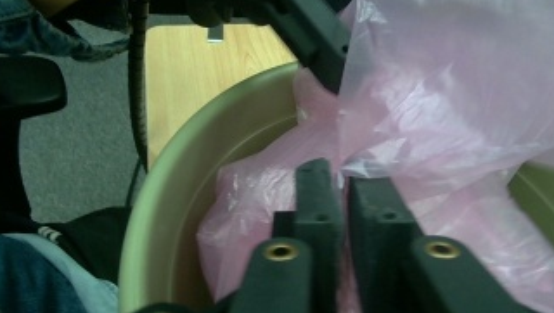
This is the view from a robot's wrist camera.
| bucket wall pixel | (201, 170) |
